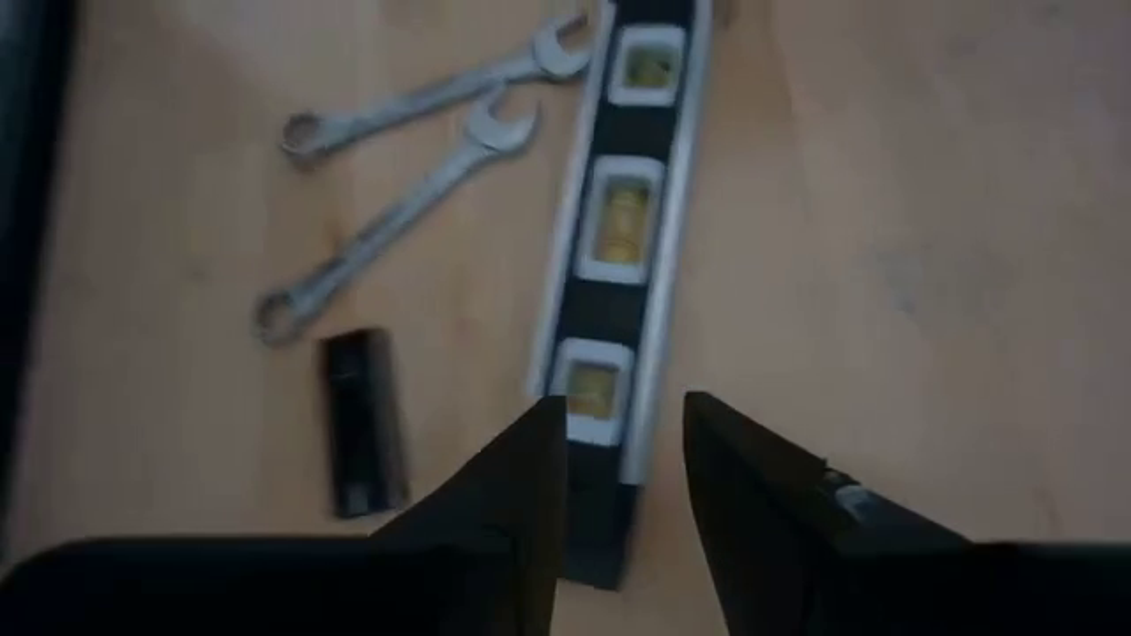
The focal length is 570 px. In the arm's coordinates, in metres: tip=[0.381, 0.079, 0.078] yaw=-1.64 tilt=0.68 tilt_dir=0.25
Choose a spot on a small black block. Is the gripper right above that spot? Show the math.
Small black block: at (361, 424)
Going straight down, the gripper lands at: (665, 452)
Error right in the picture ≈ -0.106 m
Error up in the picture ≈ 0.010 m
Picture right, in the arm's axes = (cos(yaw), sin(yaw)) = (cos(-1.64), sin(-1.64)) = (-0.069, -0.998)
Picture up, in the arm's axes = (-sin(yaw), cos(yaw)) = (0.998, -0.069)
Move = error right · picture right + error up · picture up = -0.106 · (-0.069, -0.998) + 0.010 · (0.998, -0.069) = (0.017, 0.105) m
New position = tip + move = (0.381, 0.079) + (0.017, 0.105) = (0.398, 0.184) m
Distance to move = √(0.017² + 0.105²) = 0.106 m
Lined up (within 0.02 m)? 0.106 ≥ 0.02, so no
